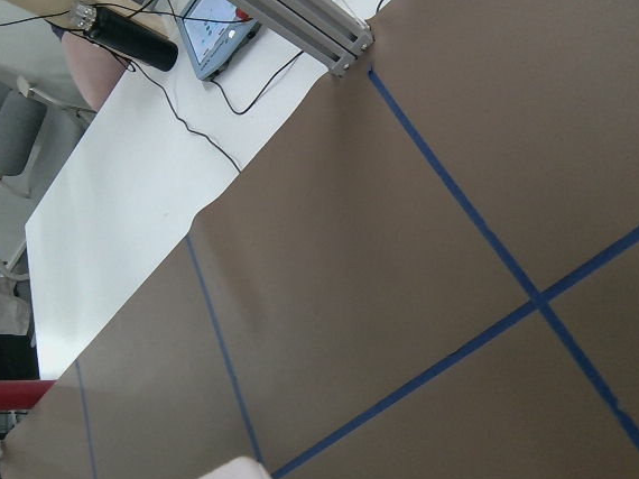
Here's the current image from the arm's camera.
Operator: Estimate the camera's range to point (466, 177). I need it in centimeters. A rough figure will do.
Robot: 54cm
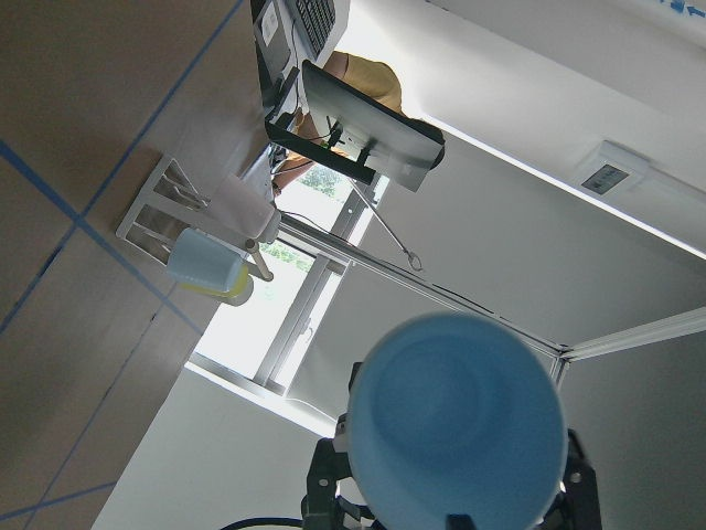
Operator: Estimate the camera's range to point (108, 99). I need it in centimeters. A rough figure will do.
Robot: 55cm
